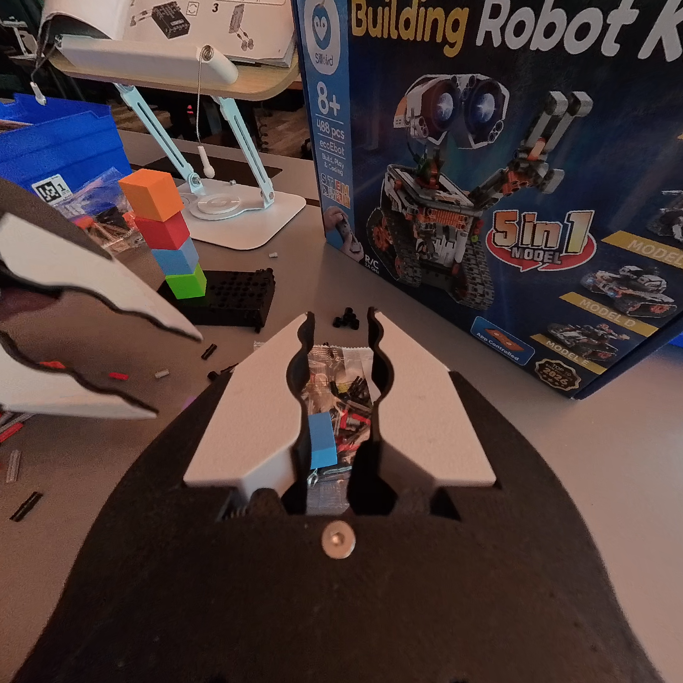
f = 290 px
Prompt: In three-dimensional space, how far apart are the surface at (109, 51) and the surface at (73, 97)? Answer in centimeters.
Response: Approximately 89.1 centimeters.

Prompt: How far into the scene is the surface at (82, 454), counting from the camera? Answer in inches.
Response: I'd say 7.9 inches.

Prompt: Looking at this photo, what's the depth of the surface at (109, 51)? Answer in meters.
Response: I'd say 0.274 meters.

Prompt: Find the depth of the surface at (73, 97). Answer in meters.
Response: The depth is 0.827 meters.

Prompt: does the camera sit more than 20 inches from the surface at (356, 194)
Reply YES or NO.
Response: NO

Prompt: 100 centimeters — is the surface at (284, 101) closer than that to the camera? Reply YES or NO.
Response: NO

